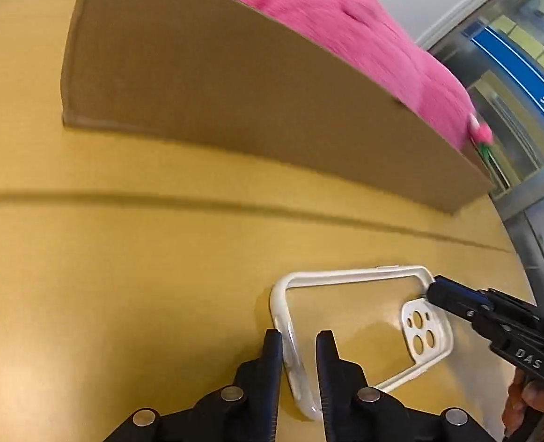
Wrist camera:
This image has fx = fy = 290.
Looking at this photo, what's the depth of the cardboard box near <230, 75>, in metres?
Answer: 0.133 metres.
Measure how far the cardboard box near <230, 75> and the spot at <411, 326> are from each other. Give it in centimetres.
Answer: 19.7 centimetres.
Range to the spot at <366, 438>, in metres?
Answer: 0.058 metres.
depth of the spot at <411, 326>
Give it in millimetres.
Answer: 179 millimetres.
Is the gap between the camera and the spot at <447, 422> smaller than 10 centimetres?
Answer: Yes.
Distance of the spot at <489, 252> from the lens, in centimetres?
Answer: 39.0 centimetres.
